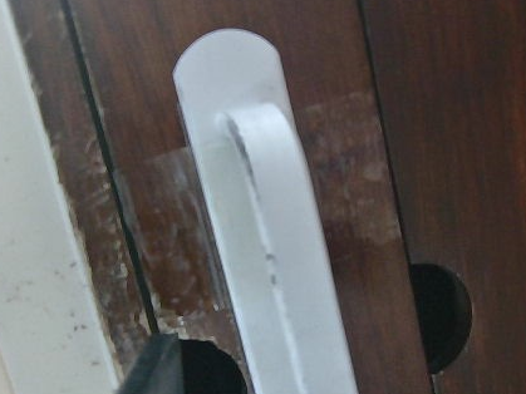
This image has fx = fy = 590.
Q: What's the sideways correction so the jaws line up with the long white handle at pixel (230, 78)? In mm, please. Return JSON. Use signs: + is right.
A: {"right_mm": -35}
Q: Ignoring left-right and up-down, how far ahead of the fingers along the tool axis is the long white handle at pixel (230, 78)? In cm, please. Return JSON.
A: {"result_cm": 1.4}
